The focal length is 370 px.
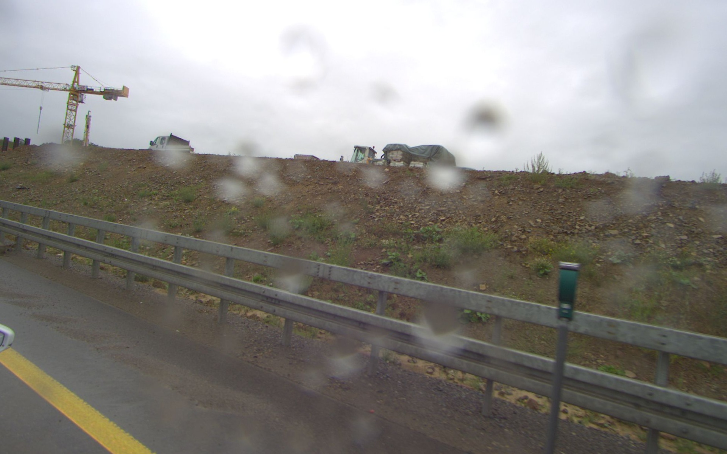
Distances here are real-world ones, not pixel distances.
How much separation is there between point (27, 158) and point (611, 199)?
126 feet

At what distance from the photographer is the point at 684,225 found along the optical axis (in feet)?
30.5

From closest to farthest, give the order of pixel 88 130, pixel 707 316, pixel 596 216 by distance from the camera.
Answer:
pixel 707 316 → pixel 596 216 → pixel 88 130

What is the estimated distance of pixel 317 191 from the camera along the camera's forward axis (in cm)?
1536

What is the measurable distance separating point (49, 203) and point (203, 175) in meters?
7.30

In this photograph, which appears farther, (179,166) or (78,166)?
(78,166)

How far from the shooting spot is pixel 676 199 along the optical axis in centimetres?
1016

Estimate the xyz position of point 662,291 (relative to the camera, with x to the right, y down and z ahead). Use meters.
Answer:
(5.70, 1.01, 7.17)

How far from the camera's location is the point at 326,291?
861cm

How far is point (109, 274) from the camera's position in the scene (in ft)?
28.0

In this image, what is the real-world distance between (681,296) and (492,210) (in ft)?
16.8

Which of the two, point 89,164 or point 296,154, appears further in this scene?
point 89,164

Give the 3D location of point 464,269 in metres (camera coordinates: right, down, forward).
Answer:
(2.36, 0.74, 8.92)

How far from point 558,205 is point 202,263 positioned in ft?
34.1

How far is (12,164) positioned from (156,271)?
1248 inches

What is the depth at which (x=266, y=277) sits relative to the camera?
31.2 feet

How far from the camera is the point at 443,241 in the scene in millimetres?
10421

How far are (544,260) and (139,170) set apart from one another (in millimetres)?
22296

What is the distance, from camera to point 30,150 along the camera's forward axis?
32858 mm

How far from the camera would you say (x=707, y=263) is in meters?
7.98

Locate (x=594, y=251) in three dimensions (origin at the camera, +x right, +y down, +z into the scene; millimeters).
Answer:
(5242, 303, 8536)

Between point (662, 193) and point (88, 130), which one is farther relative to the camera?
point (88, 130)

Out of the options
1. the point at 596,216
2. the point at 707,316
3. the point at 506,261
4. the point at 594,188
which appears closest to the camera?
the point at 707,316
